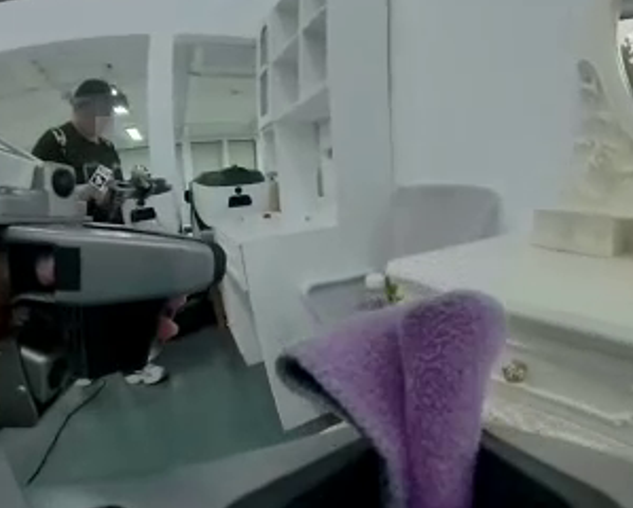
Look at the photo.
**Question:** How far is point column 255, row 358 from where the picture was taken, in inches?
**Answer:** 68.4 in

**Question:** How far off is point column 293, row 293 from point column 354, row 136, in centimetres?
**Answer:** 59.0 cm

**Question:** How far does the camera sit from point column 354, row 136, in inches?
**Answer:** 44.5 in

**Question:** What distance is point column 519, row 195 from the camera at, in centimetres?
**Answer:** 69.0 cm

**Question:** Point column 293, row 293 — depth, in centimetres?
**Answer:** 109.4 cm

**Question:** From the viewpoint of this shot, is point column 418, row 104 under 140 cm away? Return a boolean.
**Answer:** True

